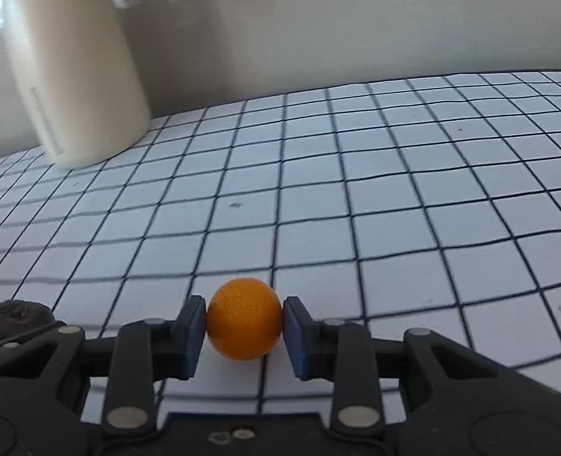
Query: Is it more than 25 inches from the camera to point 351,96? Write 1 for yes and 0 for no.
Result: 0
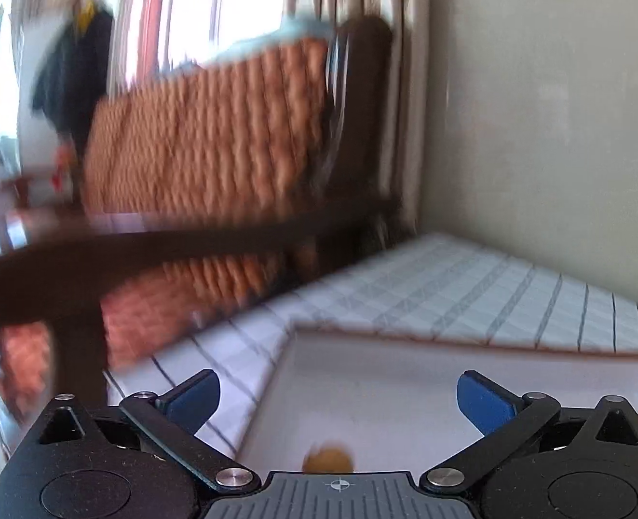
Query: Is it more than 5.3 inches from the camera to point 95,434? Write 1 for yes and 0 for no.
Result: 0
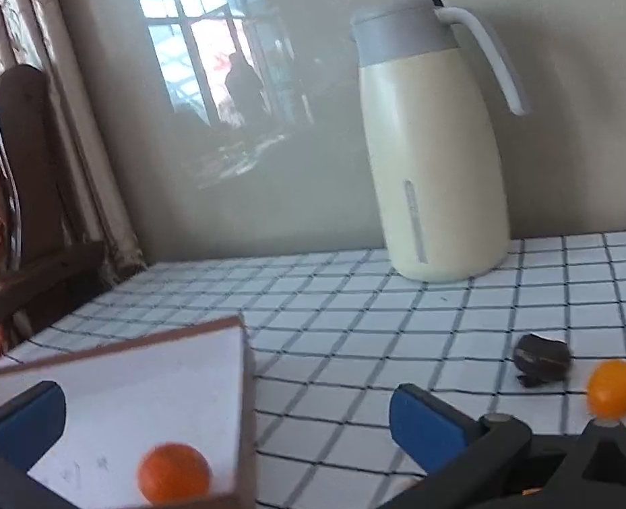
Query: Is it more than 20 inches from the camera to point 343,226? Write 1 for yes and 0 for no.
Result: 1
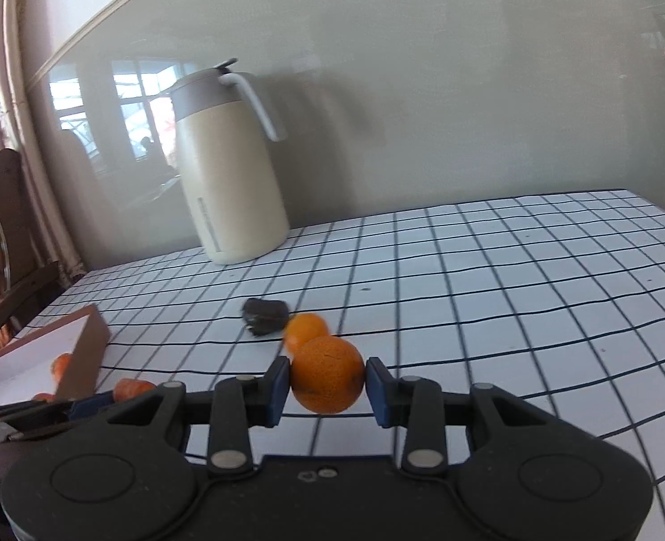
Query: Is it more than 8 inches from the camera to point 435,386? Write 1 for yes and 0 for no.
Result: 0
